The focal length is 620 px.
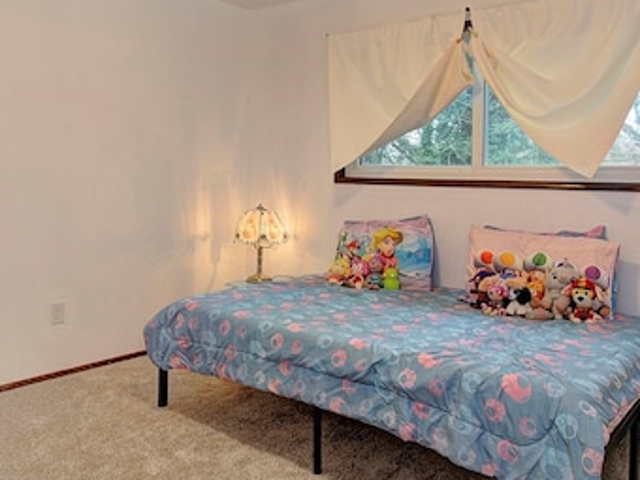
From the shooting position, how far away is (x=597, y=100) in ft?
10.2

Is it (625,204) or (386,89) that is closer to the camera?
(625,204)

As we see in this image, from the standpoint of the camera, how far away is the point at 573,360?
89.4 inches

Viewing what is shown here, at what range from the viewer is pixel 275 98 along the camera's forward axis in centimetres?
441

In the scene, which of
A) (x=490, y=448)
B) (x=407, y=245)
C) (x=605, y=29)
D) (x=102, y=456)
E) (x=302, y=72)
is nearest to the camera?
(x=490, y=448)

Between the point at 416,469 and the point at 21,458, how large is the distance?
1.61m

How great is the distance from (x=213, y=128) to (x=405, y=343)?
2467mm

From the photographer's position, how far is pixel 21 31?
10.2 feet

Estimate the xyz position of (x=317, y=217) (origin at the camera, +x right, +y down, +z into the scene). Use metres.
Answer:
(-0.03, -0.16, 4.29)

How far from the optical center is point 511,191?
3.49 meters

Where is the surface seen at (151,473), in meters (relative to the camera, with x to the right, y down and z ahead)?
(-0.67, 0.92, 2.44)

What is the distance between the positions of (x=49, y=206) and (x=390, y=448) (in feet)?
7.16

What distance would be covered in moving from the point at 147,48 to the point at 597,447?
3.22 meters

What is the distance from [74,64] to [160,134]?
718 mm

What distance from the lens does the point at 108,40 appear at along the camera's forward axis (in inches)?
140

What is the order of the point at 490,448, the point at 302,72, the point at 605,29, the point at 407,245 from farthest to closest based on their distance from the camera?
the point at 302,72 → the point at 407,245 → the point at 605,29 → the point at 490,448

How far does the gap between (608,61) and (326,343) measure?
192 centimetres

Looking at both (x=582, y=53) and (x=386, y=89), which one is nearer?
(x=582, y=53)

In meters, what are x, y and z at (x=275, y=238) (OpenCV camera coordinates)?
(-0.32, -0.02, 4.30)

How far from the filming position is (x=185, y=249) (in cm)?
418

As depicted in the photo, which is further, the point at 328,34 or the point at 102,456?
the point at 328,34

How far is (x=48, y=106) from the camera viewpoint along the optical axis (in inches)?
129

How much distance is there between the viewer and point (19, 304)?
3.25 metres
